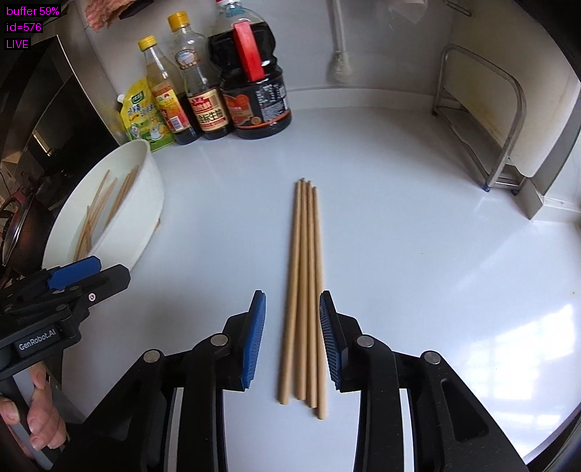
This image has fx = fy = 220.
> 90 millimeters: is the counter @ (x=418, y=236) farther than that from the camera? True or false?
True.
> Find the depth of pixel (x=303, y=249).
215 millimeters.
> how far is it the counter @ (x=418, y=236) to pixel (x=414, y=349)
116 millimeters.
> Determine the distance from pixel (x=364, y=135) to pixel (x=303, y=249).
221 millimeters.
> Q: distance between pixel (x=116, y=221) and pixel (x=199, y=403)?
228 millimeters.
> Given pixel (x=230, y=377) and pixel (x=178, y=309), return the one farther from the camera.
Pixel (x=178, y=309).
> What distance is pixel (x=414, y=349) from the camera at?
157 millimeters.
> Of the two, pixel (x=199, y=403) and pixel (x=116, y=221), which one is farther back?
Pixel (x=116, y=221).
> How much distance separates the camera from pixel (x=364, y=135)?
303 millimeters.
